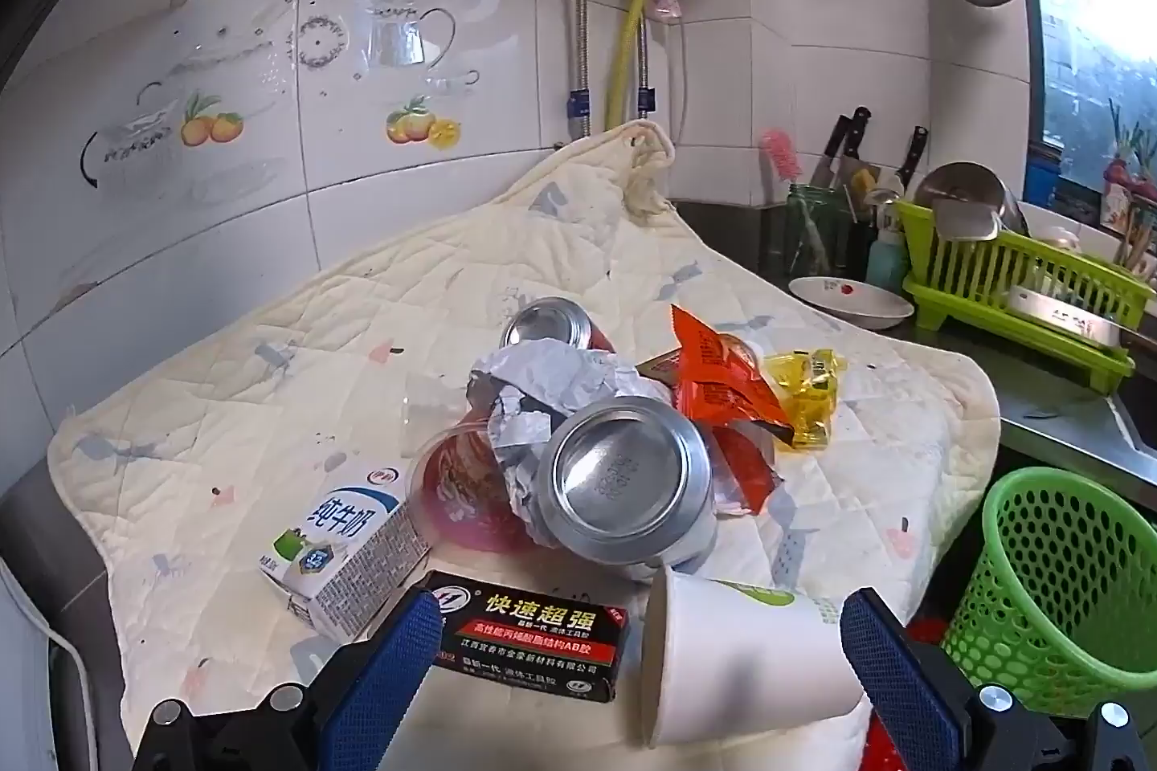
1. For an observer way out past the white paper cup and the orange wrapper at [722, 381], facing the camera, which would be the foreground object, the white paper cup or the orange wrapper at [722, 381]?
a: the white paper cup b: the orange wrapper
b
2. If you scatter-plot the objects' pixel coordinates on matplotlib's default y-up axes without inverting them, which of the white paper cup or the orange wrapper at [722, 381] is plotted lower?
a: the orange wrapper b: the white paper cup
a
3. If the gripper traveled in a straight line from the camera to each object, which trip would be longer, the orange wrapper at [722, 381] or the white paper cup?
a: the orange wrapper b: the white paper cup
a
